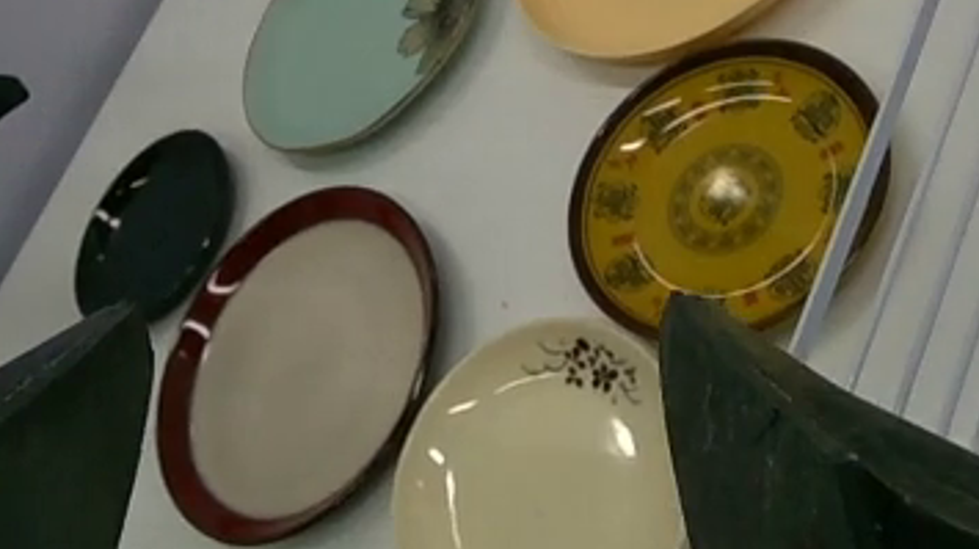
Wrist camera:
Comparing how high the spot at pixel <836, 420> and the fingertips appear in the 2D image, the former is lower.
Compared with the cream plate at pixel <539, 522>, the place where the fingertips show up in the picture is higher.
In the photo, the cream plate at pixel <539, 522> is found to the right of the gripper.
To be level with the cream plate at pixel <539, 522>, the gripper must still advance 106 millimetres.
